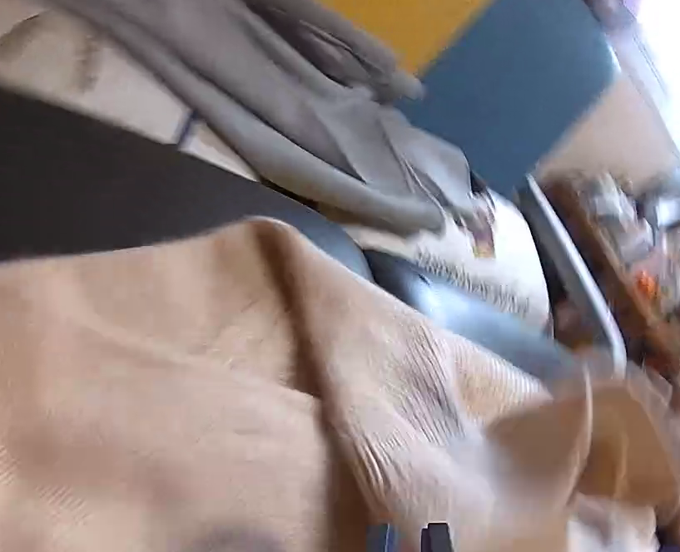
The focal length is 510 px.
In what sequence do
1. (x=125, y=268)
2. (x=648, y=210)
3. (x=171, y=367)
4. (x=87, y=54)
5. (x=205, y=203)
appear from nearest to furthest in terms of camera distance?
(x=171, y=367) → (x=125, y=268) → (x=205, y=203) → (x=87, y=54) → (x=648, y=210)

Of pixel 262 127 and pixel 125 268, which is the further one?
pixel 262 127

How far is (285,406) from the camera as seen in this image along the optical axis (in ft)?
0.51

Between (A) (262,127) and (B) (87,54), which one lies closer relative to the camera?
(B) (87,54)

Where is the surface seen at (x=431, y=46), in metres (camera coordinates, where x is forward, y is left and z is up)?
(0.781, -0.134, 0.384)

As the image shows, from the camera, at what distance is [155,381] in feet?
0.43

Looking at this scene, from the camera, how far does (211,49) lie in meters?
0.51

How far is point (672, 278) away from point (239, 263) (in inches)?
61.59

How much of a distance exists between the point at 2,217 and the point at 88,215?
0.04 m

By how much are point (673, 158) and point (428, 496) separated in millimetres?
1743

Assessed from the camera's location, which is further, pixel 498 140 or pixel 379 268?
pixel 498 140

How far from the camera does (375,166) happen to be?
2.102 ft

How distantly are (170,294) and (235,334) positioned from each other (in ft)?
0.10

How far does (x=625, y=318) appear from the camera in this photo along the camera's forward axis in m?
1.21

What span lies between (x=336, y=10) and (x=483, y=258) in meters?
0.45

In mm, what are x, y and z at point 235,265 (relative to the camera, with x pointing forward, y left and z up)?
(206, 42, 5)

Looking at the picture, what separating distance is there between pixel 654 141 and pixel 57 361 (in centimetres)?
170.0

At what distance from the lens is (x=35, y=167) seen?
197 millimetres

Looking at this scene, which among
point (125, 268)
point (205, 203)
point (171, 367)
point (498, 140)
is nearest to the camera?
point (171, 367)

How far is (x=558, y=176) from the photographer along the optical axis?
1412mm

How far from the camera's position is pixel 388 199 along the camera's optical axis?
2.021 ft

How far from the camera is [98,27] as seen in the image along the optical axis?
437 millimetres

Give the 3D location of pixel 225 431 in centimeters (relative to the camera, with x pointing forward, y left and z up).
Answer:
(13.3, 3.2, -4.1)
